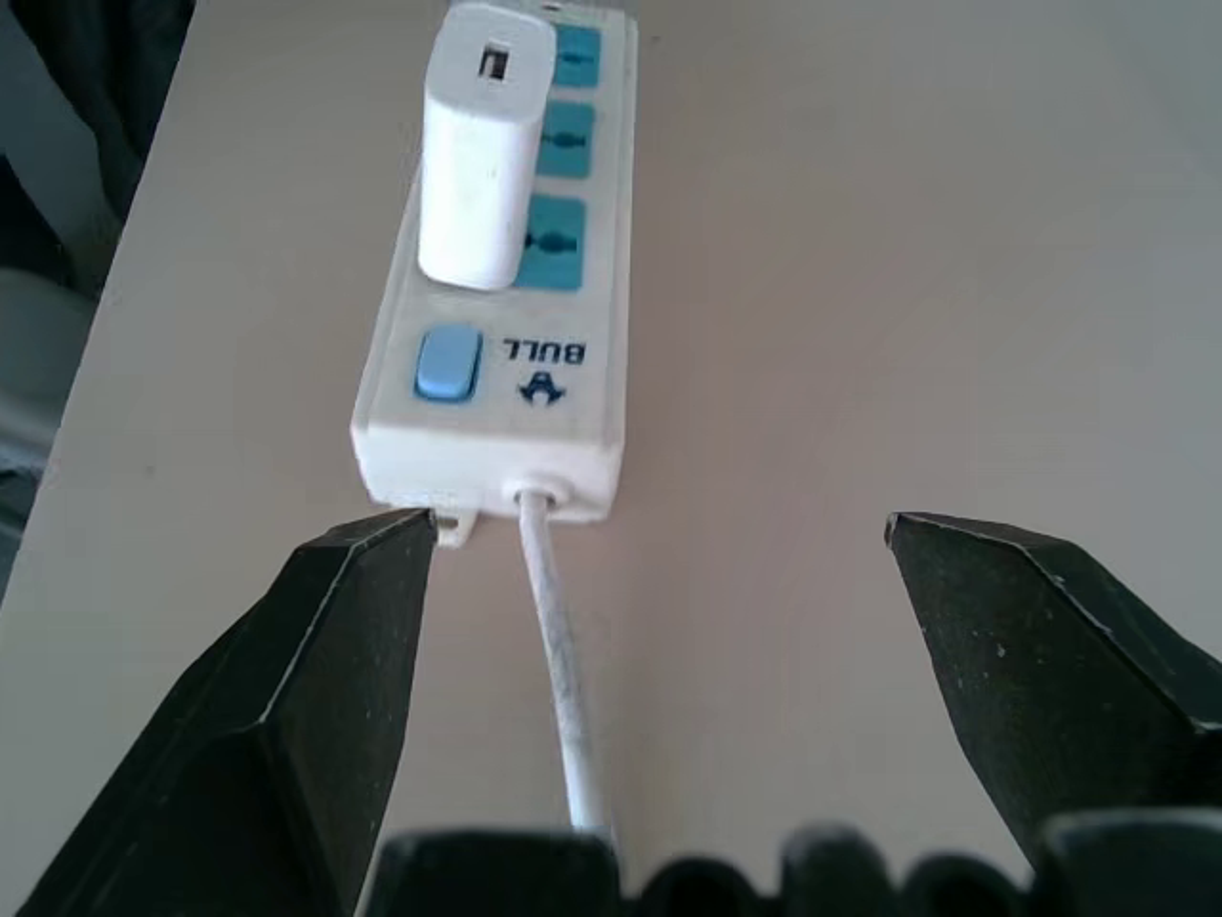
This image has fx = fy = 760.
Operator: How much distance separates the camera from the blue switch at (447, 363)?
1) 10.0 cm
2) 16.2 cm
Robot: 2
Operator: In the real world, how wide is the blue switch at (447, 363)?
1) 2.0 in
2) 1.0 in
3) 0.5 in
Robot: 3
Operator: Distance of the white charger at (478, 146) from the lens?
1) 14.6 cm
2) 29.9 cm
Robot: 1
